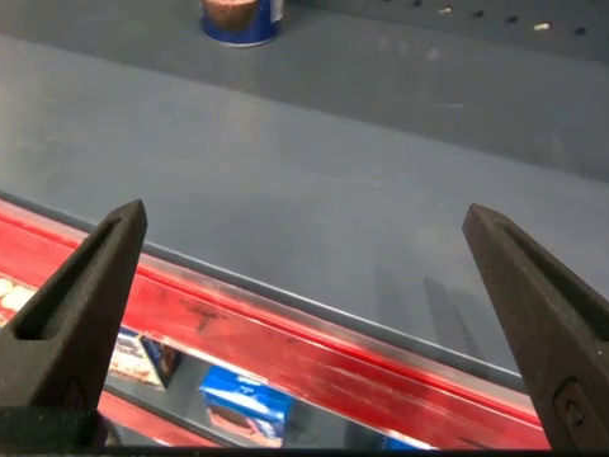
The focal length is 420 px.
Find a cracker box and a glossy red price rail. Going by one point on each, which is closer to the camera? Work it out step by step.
Cracker box: pixel (248, 406), depth ~ 43.6 cm
Glossy red price rail: pixel (386, 387), depth ~ 16.4 cm
Compare the depths: 16.4 < 43.6
Closer to the camera: glossy red price rail
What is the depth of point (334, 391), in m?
0.17
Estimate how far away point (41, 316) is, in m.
0.08
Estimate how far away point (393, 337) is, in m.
0.16
